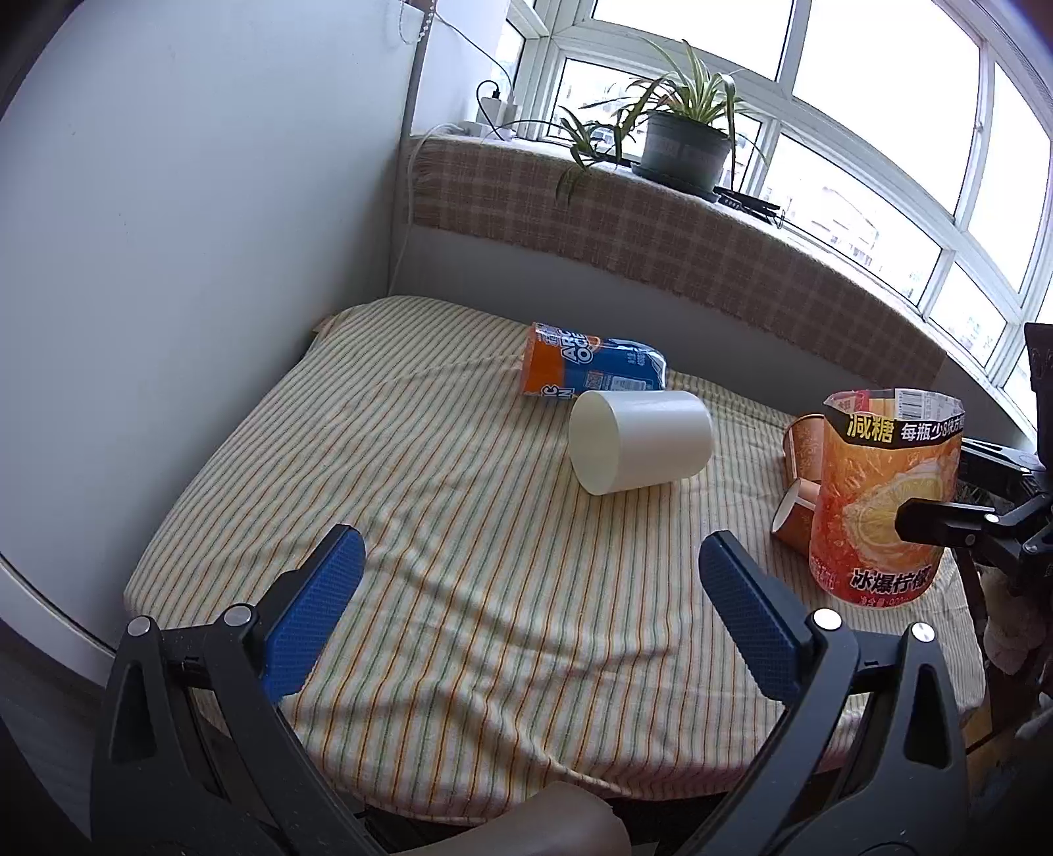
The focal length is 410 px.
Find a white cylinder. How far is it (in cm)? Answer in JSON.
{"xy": [630, 441], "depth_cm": 25.0}
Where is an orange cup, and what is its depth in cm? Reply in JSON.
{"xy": [791, 524], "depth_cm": 26.0}
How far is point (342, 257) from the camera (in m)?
0.43
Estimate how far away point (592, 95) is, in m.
0.91
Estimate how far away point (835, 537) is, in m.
0.15
